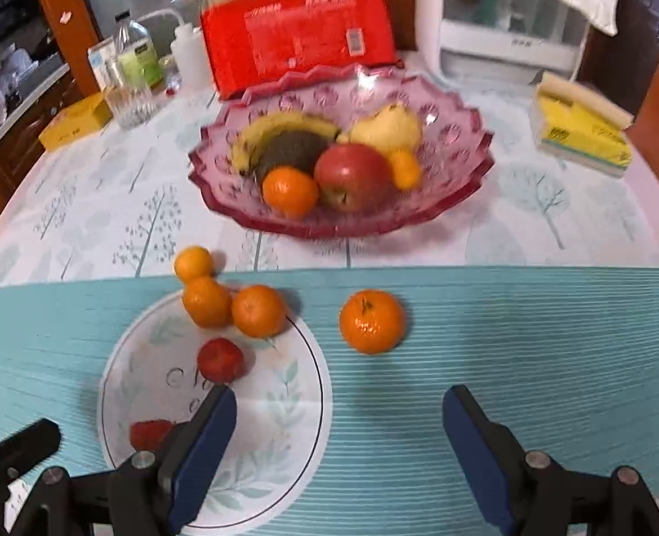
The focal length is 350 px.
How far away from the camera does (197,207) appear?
0.35 m

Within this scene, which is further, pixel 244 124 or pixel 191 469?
pixel 244 124

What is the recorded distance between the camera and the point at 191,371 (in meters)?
0.25

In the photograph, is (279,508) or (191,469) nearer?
(191,469)

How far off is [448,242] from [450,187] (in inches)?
2.05

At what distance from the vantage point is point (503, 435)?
0.07 meters

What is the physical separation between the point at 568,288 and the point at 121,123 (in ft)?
2.23

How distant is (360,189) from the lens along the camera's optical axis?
0.27m

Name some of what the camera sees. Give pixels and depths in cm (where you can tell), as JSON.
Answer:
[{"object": "yellow tissue pack", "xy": [580, 133], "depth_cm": 31.5}, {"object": "red package", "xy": [299, 40], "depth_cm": 42.7}, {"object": "yellow box", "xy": [76, 122], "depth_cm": 50.2}, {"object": "pink glass bowl", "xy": [457, 136]}]

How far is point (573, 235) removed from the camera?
0.29 metres

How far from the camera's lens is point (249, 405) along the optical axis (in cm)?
22.9

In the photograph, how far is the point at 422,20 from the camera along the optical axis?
42.2 cm

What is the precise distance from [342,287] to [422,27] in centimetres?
45.2

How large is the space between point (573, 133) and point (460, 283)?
0.880 feet

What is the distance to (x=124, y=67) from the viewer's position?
0.49 metres

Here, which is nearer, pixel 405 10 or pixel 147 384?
pixel 147 384

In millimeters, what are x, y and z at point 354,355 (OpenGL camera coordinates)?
(18, -63, -244)

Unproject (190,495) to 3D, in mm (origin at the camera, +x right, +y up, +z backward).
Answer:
(-33, -53, -63)
